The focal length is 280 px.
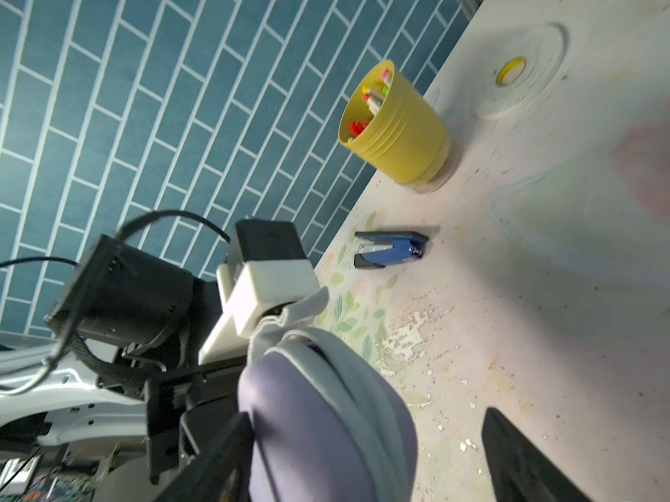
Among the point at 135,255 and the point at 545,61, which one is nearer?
the point at 135,255

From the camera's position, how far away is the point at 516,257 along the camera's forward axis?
0.309 meters

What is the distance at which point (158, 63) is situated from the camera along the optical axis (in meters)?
0.491

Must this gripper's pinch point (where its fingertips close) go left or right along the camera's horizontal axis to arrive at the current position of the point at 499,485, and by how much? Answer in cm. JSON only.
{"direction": "right", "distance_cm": 3.9}

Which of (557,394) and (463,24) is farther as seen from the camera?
(463,24)

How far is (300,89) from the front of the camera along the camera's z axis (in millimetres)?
565

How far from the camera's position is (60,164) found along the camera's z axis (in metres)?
0.523

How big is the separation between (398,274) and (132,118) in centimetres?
51.1

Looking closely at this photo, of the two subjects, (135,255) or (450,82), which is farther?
(450,82)

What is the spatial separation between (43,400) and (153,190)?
1.236 ft

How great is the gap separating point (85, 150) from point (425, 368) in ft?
2.086

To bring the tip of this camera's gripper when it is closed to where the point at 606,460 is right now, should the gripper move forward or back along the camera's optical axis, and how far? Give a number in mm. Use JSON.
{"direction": "forward", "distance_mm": 103}

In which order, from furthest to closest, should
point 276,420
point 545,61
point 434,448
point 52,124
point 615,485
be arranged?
point 52,124
point 545,61
point 434,448
point 615,485
point 276,420

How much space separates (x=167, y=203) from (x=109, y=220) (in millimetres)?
103

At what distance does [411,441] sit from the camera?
8.7 centimetres

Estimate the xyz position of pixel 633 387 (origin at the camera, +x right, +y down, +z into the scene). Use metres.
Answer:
(0.236, 0.100, 0.198)

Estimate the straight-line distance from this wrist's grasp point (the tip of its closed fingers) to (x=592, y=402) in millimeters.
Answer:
249

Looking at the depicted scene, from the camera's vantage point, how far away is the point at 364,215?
603 millimetres

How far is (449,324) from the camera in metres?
0.347

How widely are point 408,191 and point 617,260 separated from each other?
30.4 cm

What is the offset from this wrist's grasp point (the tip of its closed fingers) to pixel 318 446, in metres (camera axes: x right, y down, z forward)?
(-0.014, -0.003, -0.016)

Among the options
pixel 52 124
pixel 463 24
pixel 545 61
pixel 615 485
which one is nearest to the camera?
pixel 615 485

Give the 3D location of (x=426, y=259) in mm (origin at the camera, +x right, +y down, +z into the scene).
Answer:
(140, 14, 416)

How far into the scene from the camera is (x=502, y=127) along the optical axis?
387 mm

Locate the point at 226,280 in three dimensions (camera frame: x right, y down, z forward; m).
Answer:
(-0.053, 0.014, 0.146)

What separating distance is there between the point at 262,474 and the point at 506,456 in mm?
74

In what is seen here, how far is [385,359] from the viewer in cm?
41.2
